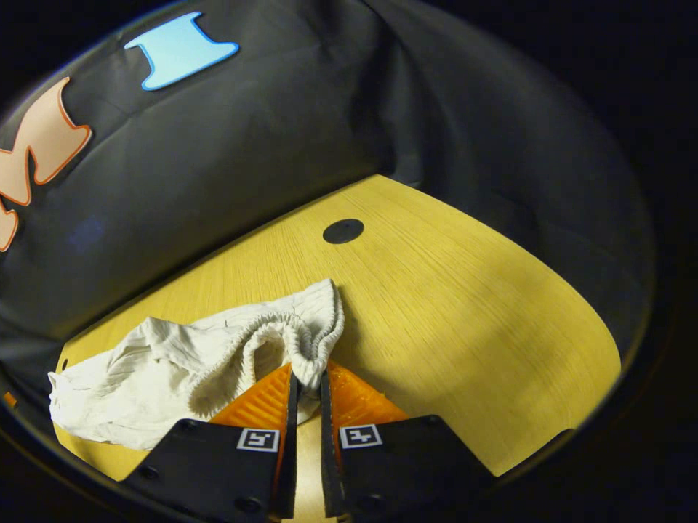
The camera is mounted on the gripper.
Depth estimate for the spot at (401, 179), please. Measure in mm. Leave out the unit. -> 425
How far does the spot at (228, 162) lie from the point of view of this shot? Measure in mm. Leave out the unit. -> 270
So how far away from us is the spot at (162, 123) in this picture? Measure in mm. Leave out the unit. -> 187
